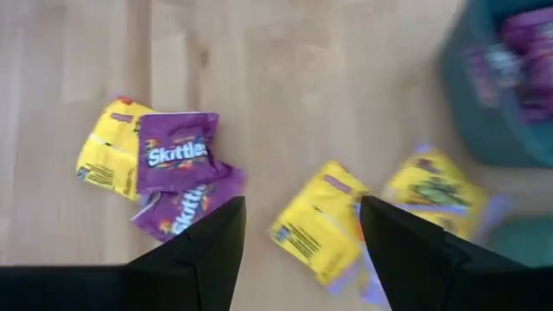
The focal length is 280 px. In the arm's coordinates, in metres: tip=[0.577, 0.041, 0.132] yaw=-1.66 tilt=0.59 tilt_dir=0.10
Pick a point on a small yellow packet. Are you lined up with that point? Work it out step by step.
Small yellow packet: at (315, 227)
Going straight down, the gripper lands at: (309, 212)
Error right in the image ≈ 0.004 m
Error up in the image ≈ -0.012 m
Image right, in the arm's axes = (cos(yaw), sin(yaw)) = (cos(-1.66), sin(-1.66)) = (-0.089, -0.996)
Image up, in the arm's axes = (-sin(yaw), cos(yaw)) = (0.996, -0.089)
Move = error right * image right + error up * image up = 0.004 * (-0.089, -0.996) + (-0.012) * (0.996, -0.089) = (-0.012, -0.003) m
Target = tip + move = (0.577, 0.041) + (-0.012, -0.003) = (0.565, 0.038) m
Length of the move = sqrt((-0.012)^2 + (-0.003)^2) = 0.012 m
Lined up (within 0.02 m)? 0.012 < 0.02, so yes
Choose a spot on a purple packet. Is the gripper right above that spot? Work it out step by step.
Purple packet: at (171, 212)
Going straight down, the gripper lands at: (309, 212)
Error right in the image ≈ -0.115 m
Error up in the image ≈ 0.001 m
Image right, in the arm's axes = (cos(yaw), sin(yaw)) = (cos(-1.66), sin(-1.66)) = (-0.089, -0.996)
Image up, in the arm's axes = (-sin(yaw), cos(yaw)) = (0.996, -0.089)
Move = error right * image right + error up * image up = -0.115 * (-0.089, -0.996) + 0.001 * (0.996, -0.089) = (0.011, 0.114) m
Target = tip + move = (0.577, 0.041) + (0.011, 0.114) = (0.588, 0.155) m
Length of the move = sqrt(0.011^2 + 0.114^2) = 0.115 m
Lined up (within 0.02 m)? 0.115 >= 0.02, so no
